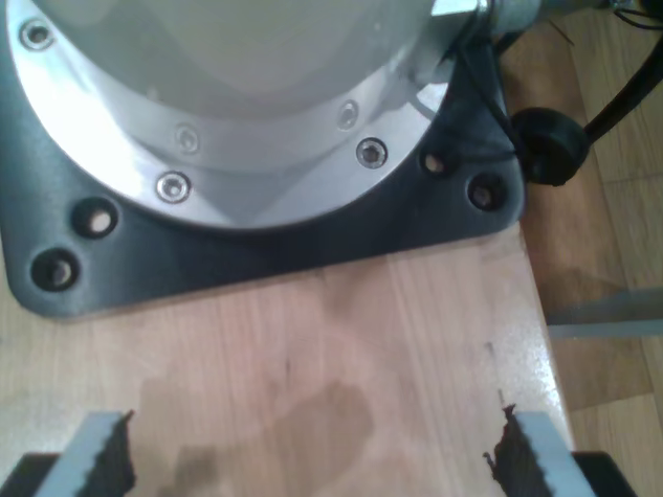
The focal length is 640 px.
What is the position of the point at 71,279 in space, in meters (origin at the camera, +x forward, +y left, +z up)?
(0.174, 0.070, -0.009)

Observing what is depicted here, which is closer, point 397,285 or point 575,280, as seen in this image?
point 397,285

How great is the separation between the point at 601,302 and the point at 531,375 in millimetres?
894

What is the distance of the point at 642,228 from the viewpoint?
105.4cm

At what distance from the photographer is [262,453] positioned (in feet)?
0.585

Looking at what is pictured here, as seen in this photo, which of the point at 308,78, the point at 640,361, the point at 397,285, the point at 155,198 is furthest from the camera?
the point at 640,361

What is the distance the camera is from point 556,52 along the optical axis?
1.073 m

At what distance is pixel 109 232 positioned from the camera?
0.553ft

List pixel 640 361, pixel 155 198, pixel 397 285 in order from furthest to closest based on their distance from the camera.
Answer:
pixel 640 361 → pixel 397 285 → pixel 155 198

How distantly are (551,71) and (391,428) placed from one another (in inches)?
39.88

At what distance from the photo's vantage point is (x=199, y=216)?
0.534 feet

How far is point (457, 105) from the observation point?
0.578 ft

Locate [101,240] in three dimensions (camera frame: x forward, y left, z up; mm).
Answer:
(175, 63, 2)

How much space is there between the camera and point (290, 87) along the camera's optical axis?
0.092 m

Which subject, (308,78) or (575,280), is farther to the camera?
(575,280)

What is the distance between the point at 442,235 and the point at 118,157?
0.092 metres

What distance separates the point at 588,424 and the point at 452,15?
3.329 feet

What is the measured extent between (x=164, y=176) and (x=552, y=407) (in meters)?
0.129

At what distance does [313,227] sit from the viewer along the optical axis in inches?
6.55

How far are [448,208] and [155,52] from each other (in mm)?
122

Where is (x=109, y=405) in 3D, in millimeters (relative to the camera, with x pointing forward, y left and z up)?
(175, 60, -43)

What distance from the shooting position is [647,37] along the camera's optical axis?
110.2 centimetres

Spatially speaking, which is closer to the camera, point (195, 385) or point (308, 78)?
point (308, 78)
